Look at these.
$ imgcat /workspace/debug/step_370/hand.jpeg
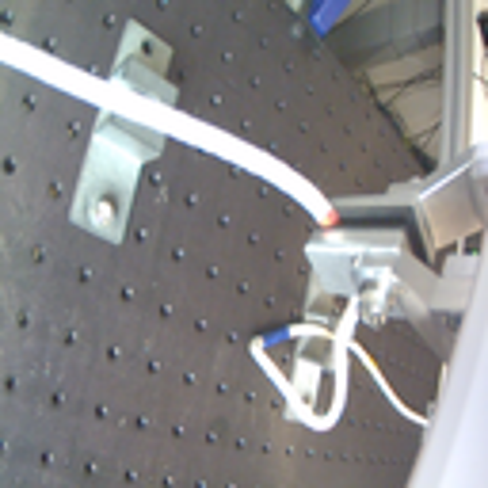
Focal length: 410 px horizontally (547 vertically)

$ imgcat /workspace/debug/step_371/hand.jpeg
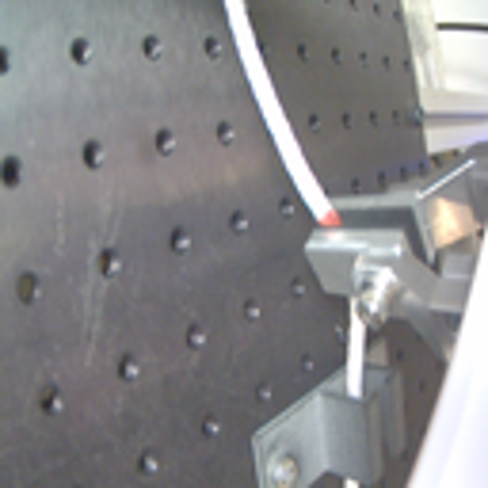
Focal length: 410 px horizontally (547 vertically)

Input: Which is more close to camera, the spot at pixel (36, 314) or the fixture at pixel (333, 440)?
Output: spot at pixel (36, 314)
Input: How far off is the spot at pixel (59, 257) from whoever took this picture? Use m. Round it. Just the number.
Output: 0.11
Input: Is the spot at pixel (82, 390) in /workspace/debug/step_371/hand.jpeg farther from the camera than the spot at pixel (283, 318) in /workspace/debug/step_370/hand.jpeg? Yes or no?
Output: No.
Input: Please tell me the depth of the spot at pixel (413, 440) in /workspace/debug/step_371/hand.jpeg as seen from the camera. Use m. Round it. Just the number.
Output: 0.22
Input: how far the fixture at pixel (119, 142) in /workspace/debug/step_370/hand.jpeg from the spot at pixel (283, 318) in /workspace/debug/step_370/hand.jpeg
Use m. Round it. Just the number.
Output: 0.15
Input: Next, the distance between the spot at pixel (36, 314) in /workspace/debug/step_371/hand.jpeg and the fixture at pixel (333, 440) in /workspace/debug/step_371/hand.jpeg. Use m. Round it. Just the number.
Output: 0.12
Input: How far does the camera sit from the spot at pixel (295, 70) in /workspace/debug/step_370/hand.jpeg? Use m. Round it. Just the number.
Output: 0.29
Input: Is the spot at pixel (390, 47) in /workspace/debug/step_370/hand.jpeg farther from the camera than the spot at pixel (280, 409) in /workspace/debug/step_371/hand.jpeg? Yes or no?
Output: Yes.
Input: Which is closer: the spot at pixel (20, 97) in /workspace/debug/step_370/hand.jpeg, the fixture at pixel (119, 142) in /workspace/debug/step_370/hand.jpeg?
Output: spot at pixel (20, 97) in /workspace/debug/step_370/hand.jpeg
